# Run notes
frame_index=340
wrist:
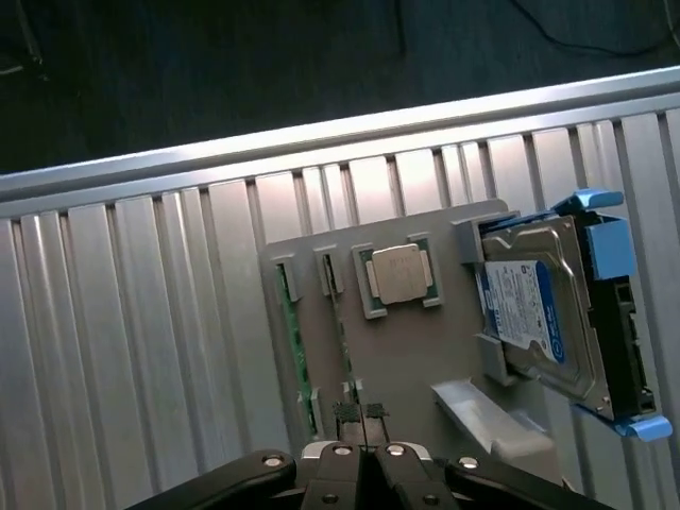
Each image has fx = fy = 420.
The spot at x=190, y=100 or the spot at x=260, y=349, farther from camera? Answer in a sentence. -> In this photo, of the spot at x=190, y=100 and the spot at x=260, y=349, the more distant one is the spot at x=190, y=100.
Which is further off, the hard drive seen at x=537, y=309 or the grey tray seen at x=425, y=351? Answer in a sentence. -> Measured from the camera, the farther of the hard drive seen at x=537, y=309 and the grey tray seen at x=425, y=351 is the grey tray.
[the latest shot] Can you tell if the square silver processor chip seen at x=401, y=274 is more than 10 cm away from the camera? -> Yep.
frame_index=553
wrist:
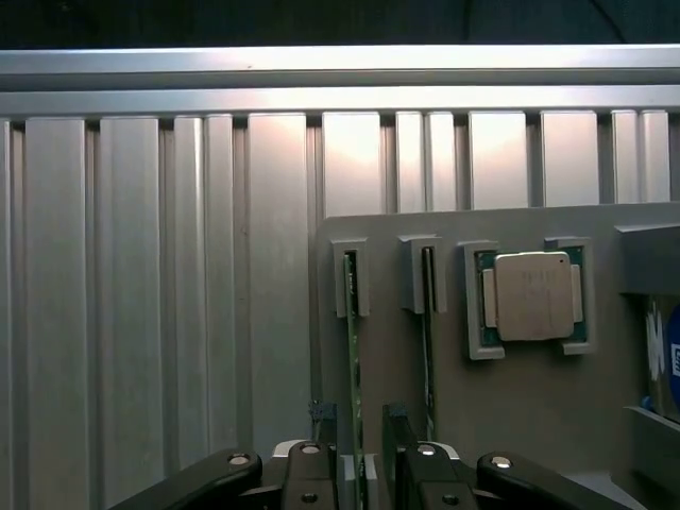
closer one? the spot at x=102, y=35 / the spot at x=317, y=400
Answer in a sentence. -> Between the spot at x=102, y=35 and the spot at x=317, y=400, the one more in the foreground is the spot at x=317, y=400.
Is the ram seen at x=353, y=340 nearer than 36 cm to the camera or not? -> Yep.
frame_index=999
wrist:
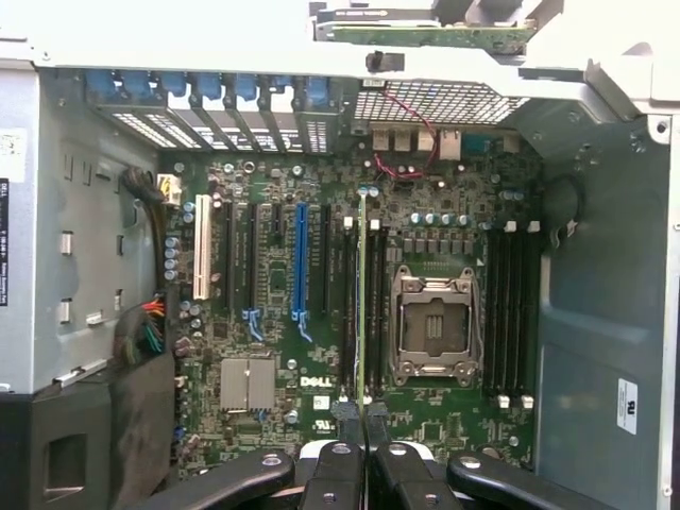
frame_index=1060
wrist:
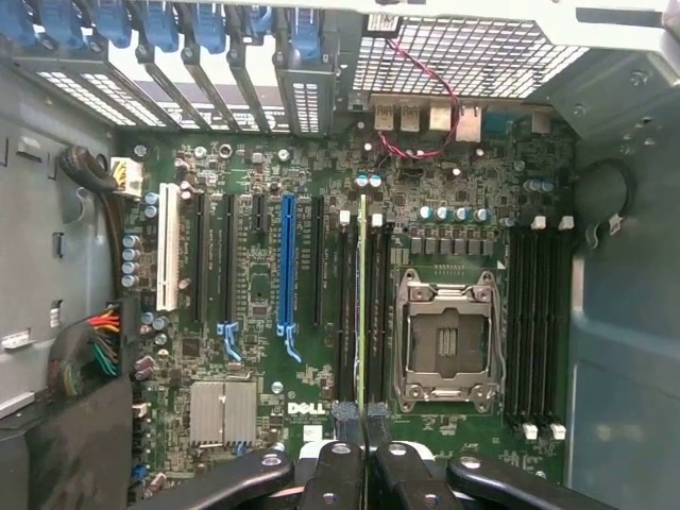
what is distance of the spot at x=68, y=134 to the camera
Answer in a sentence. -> Measured from the camera, the spot at x=68, y=134 is 23.7 cm away.
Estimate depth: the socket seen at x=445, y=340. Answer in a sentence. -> The socket seen at x=445, y=340 is at a depth of 29.9 cm.
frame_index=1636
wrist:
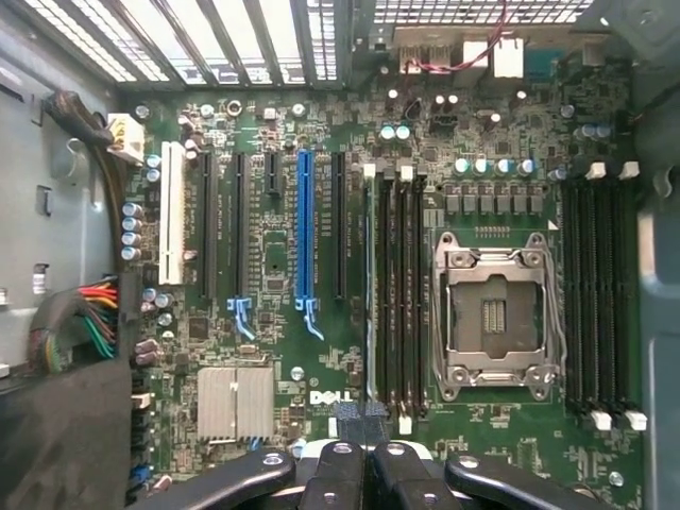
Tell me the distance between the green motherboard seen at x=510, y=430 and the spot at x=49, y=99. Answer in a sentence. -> Measured point to point, the green motherboard seen at x=510, y=430 and the spot at x=49, y=99 are 31.6 cm apart.
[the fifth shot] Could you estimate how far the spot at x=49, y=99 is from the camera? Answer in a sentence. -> Measured from the camera, the spot at x=49, y=99 is 20.6 cm away.
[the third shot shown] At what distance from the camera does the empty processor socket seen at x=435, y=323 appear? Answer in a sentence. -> Judging by eye, the empty processor socket seen at x=435, y=323 is 35.7 cm from the camera.
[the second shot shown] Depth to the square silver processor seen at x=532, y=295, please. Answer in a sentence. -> The estimated depth of the square silver processor seen at x=532, y=295 from the camera is 20.4 cm.
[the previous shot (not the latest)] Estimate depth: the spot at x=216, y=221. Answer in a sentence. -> The distance from the camera to the spot at x=216, y=221 is 29.3 cm.
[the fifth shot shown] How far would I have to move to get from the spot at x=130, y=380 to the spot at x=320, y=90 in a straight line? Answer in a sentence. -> Between the spot at x=130, y=380 and the spot at x=320, y=90, the distance is 20.9 cm.
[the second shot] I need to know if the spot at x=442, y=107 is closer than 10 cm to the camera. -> Nope.
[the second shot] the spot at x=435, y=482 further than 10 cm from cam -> Nope.
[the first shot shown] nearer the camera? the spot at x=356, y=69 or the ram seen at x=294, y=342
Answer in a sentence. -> The nearer to the camera, of the spot at x=356, y=69 and the ram seen at x=294, y=342, is the ram seen at x=294, y=342.
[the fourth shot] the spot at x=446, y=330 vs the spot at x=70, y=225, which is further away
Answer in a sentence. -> Of the spot at x=446, y=330 and the spot at x=70, y=225, the one farther from the camera is the spot at x=446, y=330.
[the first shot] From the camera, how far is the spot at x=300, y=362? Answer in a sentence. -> The image puts the spot at x=300, y=362 at a depth of 32.4 cm.
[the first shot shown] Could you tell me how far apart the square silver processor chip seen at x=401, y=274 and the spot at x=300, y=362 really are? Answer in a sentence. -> Measured point to point, the square silver processor chip seen at x=401, y=274 and the spot at x=300, y=362 are 10.4 cm apart.
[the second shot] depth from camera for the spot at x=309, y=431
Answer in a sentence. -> The distance between the lens and the spot at x=309, y=431 is 21.9 cm.
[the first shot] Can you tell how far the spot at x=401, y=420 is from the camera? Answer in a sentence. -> Seen from the camera, the spot at x=401, y=420 lies at a depth of 34.1 cm.
